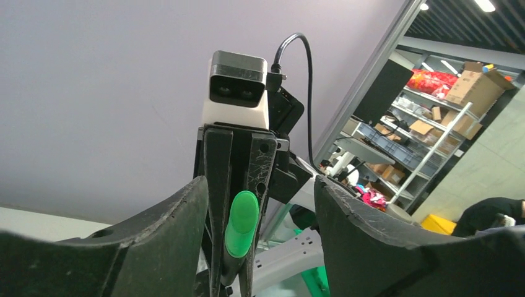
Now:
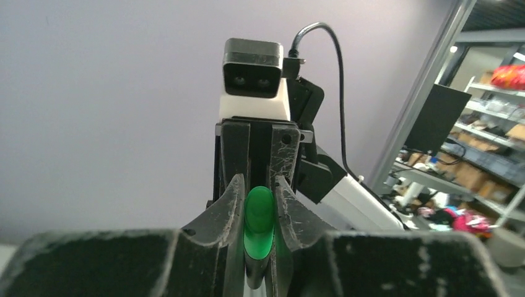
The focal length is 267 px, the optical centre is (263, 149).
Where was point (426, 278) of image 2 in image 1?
on the gripper
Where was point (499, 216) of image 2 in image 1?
[394, 194]
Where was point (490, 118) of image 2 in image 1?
[399, 112]
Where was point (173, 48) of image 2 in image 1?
out of view
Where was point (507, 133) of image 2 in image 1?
[410, 126]
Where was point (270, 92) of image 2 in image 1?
moved
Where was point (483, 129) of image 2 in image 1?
[393, 121]
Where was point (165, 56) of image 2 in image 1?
out of view
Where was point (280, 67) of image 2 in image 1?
moved
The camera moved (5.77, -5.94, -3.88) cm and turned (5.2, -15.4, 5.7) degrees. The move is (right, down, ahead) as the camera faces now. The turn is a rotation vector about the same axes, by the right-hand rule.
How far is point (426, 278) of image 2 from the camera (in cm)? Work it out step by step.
Match in image 1: it moves with the camera, so can't triangulate
Estimated depth ≈ 3.1 cm
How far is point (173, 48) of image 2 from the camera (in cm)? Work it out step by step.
Match in image 1: out of view, so can't triangulate
Estimated depth ≈ 58.2 cm
